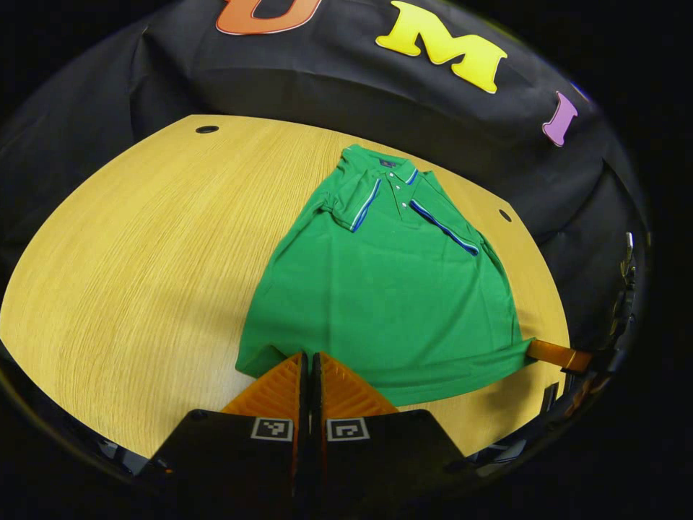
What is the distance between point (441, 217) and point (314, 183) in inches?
8.89

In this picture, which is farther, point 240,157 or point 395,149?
point 395,149

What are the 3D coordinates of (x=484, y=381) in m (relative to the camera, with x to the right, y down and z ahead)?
(0.179, 0.166, 0.210)

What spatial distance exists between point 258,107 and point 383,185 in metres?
0.435

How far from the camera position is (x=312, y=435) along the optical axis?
0.210 feet

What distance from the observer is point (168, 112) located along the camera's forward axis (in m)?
0.392

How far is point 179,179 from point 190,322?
0.247 m

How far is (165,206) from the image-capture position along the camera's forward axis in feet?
0.721

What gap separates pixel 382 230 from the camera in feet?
1.004

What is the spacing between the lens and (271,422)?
6.2 cm

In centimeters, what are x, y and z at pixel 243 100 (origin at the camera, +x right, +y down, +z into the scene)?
(-25.0, -49.0, 42.7)

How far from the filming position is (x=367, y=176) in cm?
36.9

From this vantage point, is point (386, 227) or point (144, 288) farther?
point (386, 227)

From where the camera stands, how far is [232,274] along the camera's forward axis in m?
0.202

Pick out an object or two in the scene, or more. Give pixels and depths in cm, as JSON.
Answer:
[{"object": "wooden table", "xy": [142, 253], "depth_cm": 17.5}, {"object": "green shirt", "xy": [388, 296], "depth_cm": 24.1}]

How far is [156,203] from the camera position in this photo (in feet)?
0.712

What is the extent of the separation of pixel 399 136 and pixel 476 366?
61.0 centimetres

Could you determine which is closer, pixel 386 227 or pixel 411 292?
pixel 411 292
